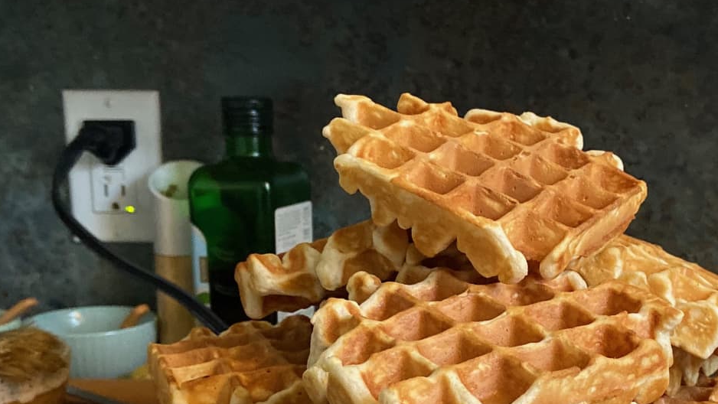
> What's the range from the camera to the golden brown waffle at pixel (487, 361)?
Approximately 58.9 cm.
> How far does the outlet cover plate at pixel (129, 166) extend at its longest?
Approximately 11.1 cm.
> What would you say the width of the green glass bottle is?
Approximately 8.4 cm.
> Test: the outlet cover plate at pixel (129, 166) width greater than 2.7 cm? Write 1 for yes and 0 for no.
1
